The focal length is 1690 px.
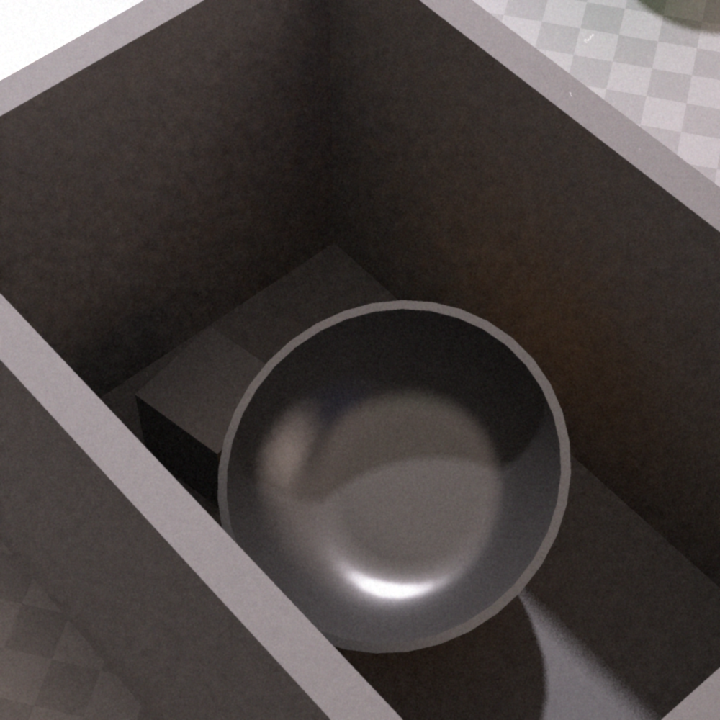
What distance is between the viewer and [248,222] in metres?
0.660

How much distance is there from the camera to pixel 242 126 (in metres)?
0.617

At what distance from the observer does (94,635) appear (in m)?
0.591

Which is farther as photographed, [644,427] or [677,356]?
[644,427]

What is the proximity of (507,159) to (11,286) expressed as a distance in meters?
0.176

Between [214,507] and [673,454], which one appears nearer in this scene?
[673,454]

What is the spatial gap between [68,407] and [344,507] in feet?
0.406

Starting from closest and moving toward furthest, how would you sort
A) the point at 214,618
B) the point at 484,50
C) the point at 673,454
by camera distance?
the point at 214,618
the point at 484,50
the point at 673,454

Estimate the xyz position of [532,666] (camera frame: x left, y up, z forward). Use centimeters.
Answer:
(-6.1, -10.9, 60.0)

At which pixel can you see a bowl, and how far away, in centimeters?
(397, 474), 55.4 centimeters

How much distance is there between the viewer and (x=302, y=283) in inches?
27.61

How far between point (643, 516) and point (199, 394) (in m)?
0.172

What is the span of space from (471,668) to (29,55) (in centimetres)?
36.6

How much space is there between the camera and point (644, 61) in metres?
0.782

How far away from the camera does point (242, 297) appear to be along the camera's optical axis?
692mm

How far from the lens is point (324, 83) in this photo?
25.01 inches

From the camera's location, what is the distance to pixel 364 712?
410 millimetres

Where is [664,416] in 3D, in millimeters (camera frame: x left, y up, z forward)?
(-105, -19, 582)
